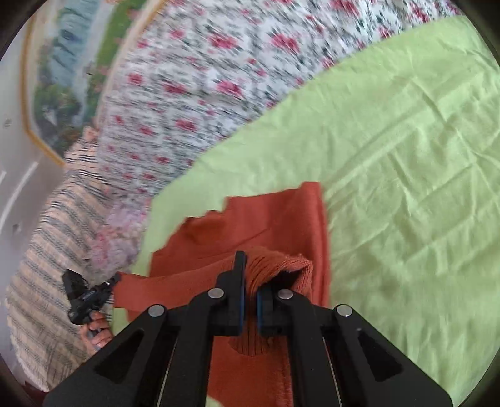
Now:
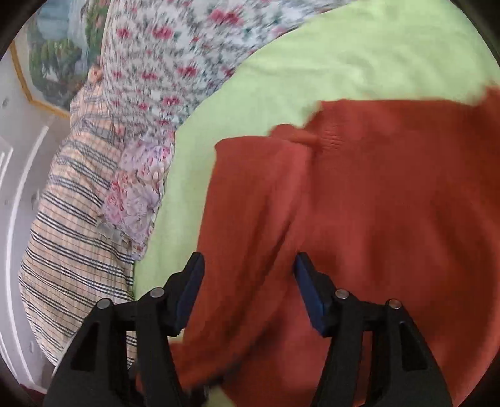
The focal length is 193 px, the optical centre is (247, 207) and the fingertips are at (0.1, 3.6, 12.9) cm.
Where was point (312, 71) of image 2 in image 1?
[232, 173]
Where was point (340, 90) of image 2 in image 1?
[241, 188]
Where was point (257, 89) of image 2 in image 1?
[204, 181]
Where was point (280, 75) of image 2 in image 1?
[216, 173]
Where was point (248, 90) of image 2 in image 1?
[199, 180]
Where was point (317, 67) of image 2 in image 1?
[235, 170]
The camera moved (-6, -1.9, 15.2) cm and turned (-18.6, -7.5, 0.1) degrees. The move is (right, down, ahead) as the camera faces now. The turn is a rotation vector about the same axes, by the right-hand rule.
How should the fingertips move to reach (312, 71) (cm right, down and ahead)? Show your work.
Same point in image 1: (232, 173)
Lens distortion: too large to triangulate
Depth ≈ 17.6 cm
Right of the camera ≈ 7.7 cm
Down from the camera ≈ -15.8 cm
Offset = (right, down, depth) - fingertips = (7.7, -15.8, 17.6) - (0.1, 3.6, 12.9) = (7.6, -19.4, 4.7) cm
Between the fingers? no
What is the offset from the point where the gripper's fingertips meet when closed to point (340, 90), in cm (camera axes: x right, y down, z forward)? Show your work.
Same point in image 1: (241, 188)
Lens distortion: too large to triangulate
Depth ≈ 15.1 cm
Right of the camera ≈ 9.4 cm
Down from the camera ≈ -11.7 cm
Offset = (right, down, depth) - fingertips = (9.4, -11.7, 15.1) - (0.1, 3.6, 12.9) = (9.3, -15.3, 2.2) cm
Between the fingers? no
